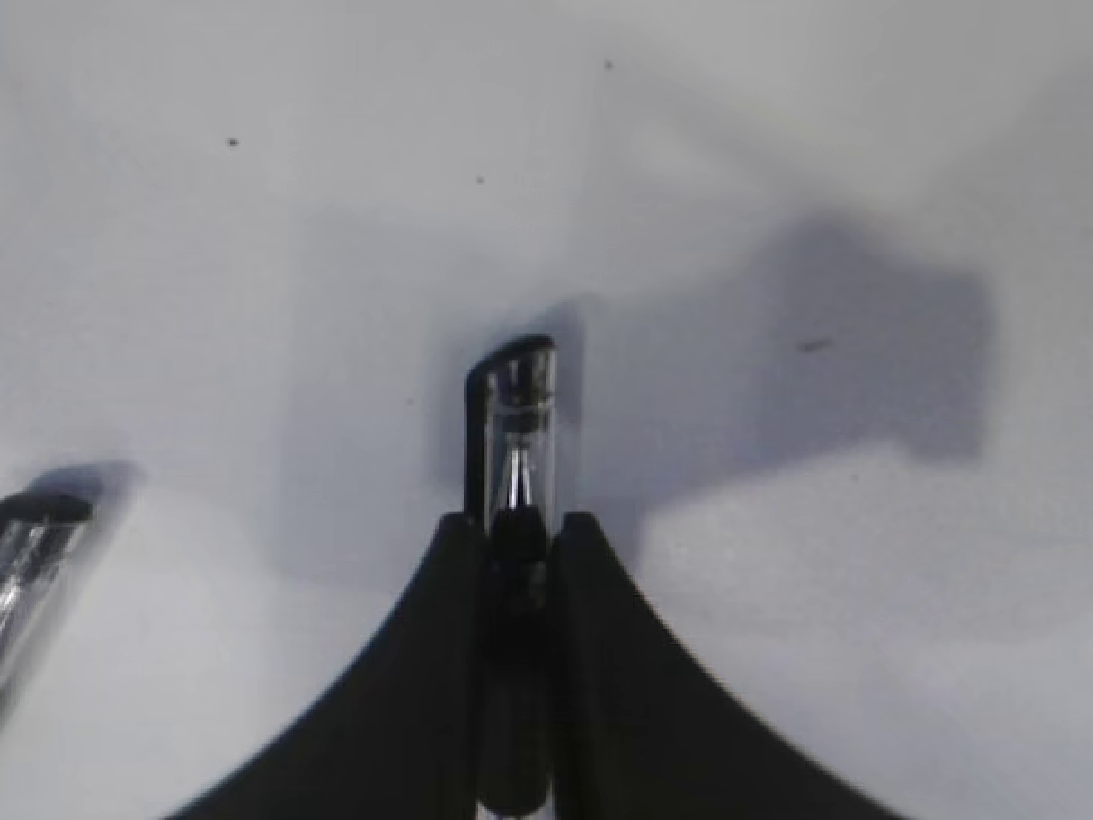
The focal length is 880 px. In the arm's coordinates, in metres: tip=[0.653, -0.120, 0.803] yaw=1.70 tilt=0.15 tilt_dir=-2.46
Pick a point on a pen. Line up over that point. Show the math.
Pen: at (522, 445)
Spot straight below the gripper: (514, 520)
Offset right in the picture ≈ 0.002 m
Offset up in the picture ≈ 0.014 m
Picture right, in the arm's axes = (cos(yaw), sin(yaw)) = (cos(1.70), sin(1.70)) = (-0.129, 0.992)
Picture up, in the arm's axes = (-sin(yaw), cos(yaw)) = (-0.992, -0.129)
Move = offset right × picture right + offset up × picture up = 0.002 × (-0.129, 0.992) + 0.014 × (-0.992, -0.129) = (-0.014, 0.000) m
Goal = tip + move = (0.653, -0.120) + (-0.014, 0.000) = (0.639, -0.120) m
Length of the move = √((-0.014)² + 0.000²) = 0.014 m
Lined up before the move (within 0.02 m)? 0.014 < 0.02, so yes
